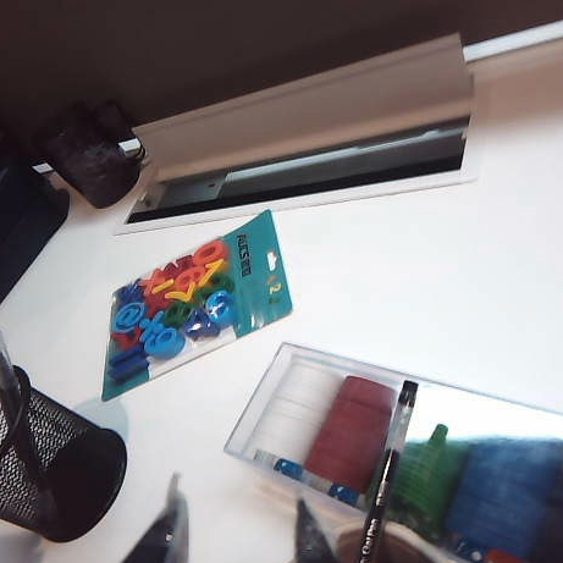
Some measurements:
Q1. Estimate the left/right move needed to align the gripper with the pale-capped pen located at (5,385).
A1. The left-right offset of the pale-capped pen located at (5,385) with respect to the end effector is 17.3 centimetres to the left.

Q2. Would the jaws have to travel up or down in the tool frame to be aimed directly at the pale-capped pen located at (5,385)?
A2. To aim directly at the pale-capped pen located at (5,385), the end effector must shift, in its own frame, down.

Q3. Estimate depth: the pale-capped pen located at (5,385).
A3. The pale-capped pen located at (5,385) appears at a camera distance of 35.0 centimetres.

